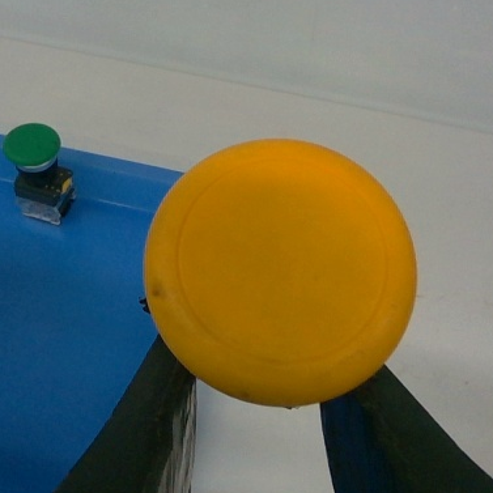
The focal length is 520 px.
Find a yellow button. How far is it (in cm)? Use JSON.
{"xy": [281, 263], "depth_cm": 6.9}
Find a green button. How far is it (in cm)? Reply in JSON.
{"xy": [32, 144], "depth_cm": 34.6}
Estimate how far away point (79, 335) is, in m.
0.345
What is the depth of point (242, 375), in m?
0.065
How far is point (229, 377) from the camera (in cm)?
6.6
